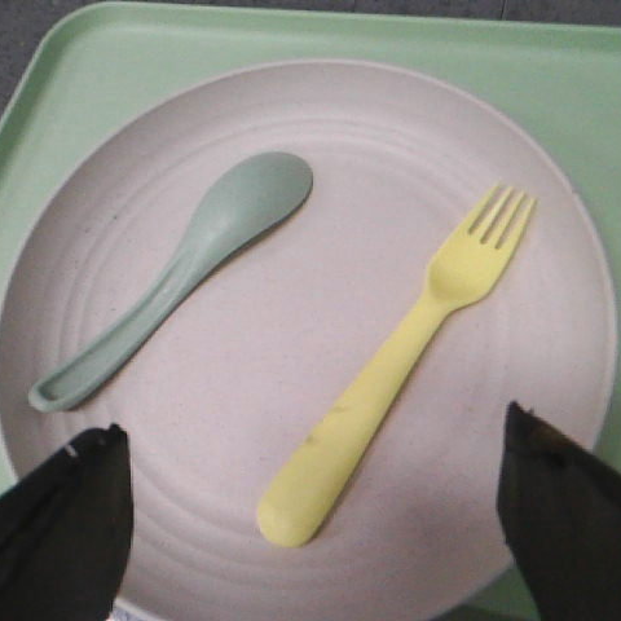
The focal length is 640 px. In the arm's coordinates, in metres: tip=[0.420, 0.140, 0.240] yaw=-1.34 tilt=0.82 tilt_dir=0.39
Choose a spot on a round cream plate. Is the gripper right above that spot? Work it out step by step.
Round cream plate: at (277, 335)
Spot straight below the gripper: (372, 532)
Error right in the image ≈ -0.034 m
Error up in the image ≈ 0.076 m
Image right, in the arm's axes = (cos(yaw), sin(yaw)) = (cos(-1.34), sin(-1.34)) = (0.229, -0.973)
Image up, in the arm's axes = (-sin(yaw), cos(yaw)) = (0.973, 0.229)
Move = error right × image right + error up × image up = -0.034 × (0.229, -0.973) + 0.076 × (0.973, 0.229) = (0.066, 0.050) m
New position = tip + move = (0.420, 0.140) + (0.066, 0.050) = (0.486, 0.190) m
Distance to move = √(0.066² + 0.050²) = 0.083 m
Lined up (within 0.02 m)? 0.083 ≥ 0.02, so no
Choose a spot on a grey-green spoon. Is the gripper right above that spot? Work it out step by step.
Grey-green spoon: at (175, 272)
Spot straight below the gripper: (372, 532)
Error right in the image ≈ -0.076 m
Error up in the image ≈ 0.105 m
Image right, in the arm's axes = (cos(yaw), sin(yaw)) = (cos(-1.34), sin(-1.34)) = (0.229, -0.973)
Image up, in the arm's axes = (-sin(yaw), cos(yaw)) = (0.973, 0.229)
Move = error right × image right + error up × image up = -0.076 × (0.229, -0.973) + 0.105 × (0.973, 0.229) = (0.085, 0.098) m
New position = tip + move = (0.420, 0.140) + (0.085, 0.098) = (0.505, 0.238) m
Distance to move = √(0.085² + 0.098²) = 0.130 m
Lined up (within 0.02 m)? 0.130 ≥ 0.02, so no
